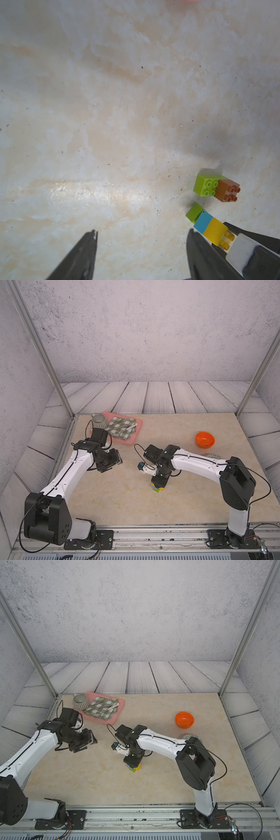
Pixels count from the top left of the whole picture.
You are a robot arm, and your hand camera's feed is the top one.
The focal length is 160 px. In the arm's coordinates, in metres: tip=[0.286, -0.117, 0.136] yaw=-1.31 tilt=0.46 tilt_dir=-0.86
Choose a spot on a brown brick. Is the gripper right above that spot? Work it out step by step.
Brown brick: pixel (227, 190)
Going straight down, the gripper lands at: (98, 163)
Error right in the image ≈ 0.202 m
Error up in the image ≈ -0.061 m
Image right, in the arm's axes = (cos(yaw), sin(yaw)) = (cos(-1.31), sin(-1.31)) = (0.258, -0.966)
Image up, in the arm's axes = (-sin(yaw), cos(yaw)) = (0.966, 0.258)
Move = error right × image right + error up × image up = 0.202 × (0.258, -0.966) + (-0.061) × (0.966, 0.258) = (-0.007, -0.211) m
Target = tip + move = (0.286, -0.117) + (-0.007, -0.211) = (0.279, -0.328) m
Distance to move = √((-0.007)² + (-0.211)²) = 0.211 m
Lined up (within 0.02 m)? 0.211 ≥ 0.02, so no
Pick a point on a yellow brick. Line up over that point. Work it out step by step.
Yellow brick: pixel (214, 230)
Going straight down, the gripper lands at: (98, 163)
Error right in the image ≈ 0.157 m
Error up in the image ≈ -0.104 m
Image right, in the arm's axes = (cos(yaw), sin(yaw)) = (cos(-1.31), sin(-1.31)) = (0.258, -0.966)
Image up, in the arm's axes = (-sin(yaw), cos(yaw)) = (0.966, 0.258)
Move = error right × image right + error up × image up = 0.157 × (0.258, -0.966) + (-0.104) × (0.966, 0.258) = (-0.060, -0.178) m
Target = tip + move = (0.286, -0.117) + (-0.060, -0.178) = (0.226, -0.295) m
Distance to move = √((-0.060)² + (-0.178)²) = 0.188 m
Lined up before moving (within 0.02 m)? 0.188 ≥ 0.02, so no
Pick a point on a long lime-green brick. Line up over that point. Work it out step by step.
Long lime-green brick: pixel (206, 184)
Going straight down, the gripper lands at: (98, 163)
Error right in the image ≈ 0.172 m
Error up in the image ≈ -0.054 m
Image right, in the arm's axes = (cos(yaw), sin(yaw)) = (cos(-1.31), sin(-1.31)) = (0.258, -0.966)
Image up, in the arm's axes = (-sin(yaw), cos(yaw)) = (0.966, 0.258)
Move = error right × image right + error up × image up = 0.172 × (0.258, -0.966) + (-0.054) × (0.966, 0.258) = (-0.008, -0.180) m
Target = tip + move = (0.286, -0.117) + (-0.008, -0.180) = (0.278, -0.297) m
Distance to move = √((-0.008)² + (-0.180)²) = 0.180 m
Lined up before moving (within 0.02 m)? 0.180 ≥ 0.02, so no
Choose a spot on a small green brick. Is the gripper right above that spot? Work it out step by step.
Small green brick: pixel (194, 213)
Going straight down, the gripper lands at: (98, 163)
Error right in the image ≈ 0.163 m
Error up in the image ≈ -0.113 m
Image right, in the arm's axes = (cos(yaw), sin(yaw)) = (cos(-1.31), sin(-1.31)) = (0.258, -0.966)
Image up, in the arm's axes = (-sin(yaw), cos(yaw)) = (0.966, 0.258)
Move = error right × image right + error up × image up = 0.163 × (0.258, -0.966) + (-0.113) × (0.966, 0.258) = (-0.067, -0.187) m
Target = tip + move = (0.286, -0.117) + (-0.067, -0.187) = (0.219, -0.304) m
Distance to move = √((-0.067)² + (-0.187)²) = 0.199 m
Lined up (within 0.02 m)? 0.199 ≥ 0.02, so no
